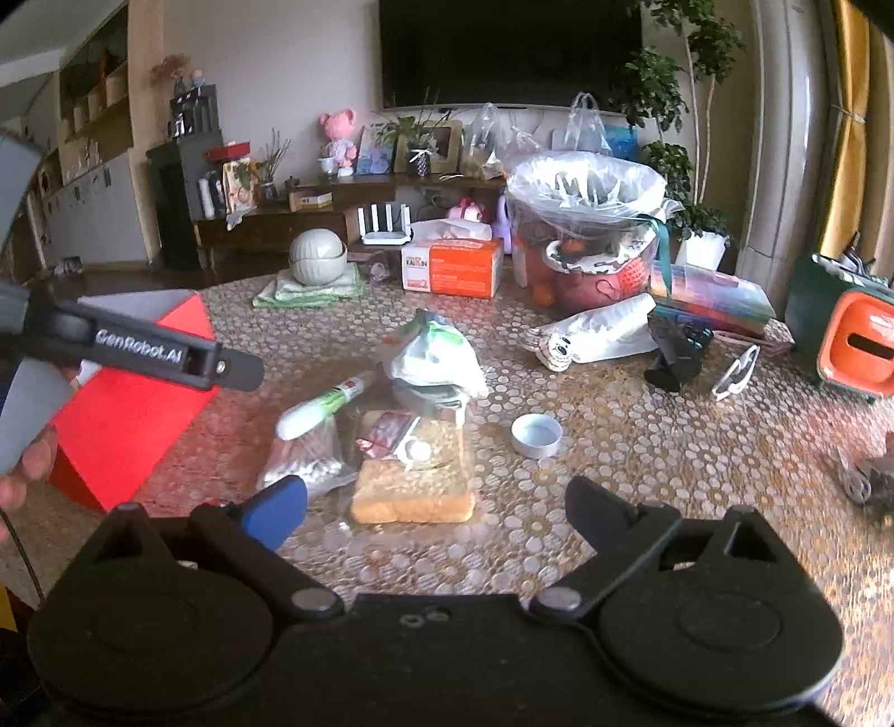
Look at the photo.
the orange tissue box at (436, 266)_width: 3.0 inches
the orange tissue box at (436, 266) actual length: 5.5 inches
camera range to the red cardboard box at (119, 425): 10.7 inches
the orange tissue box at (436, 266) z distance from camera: 22.1 inches
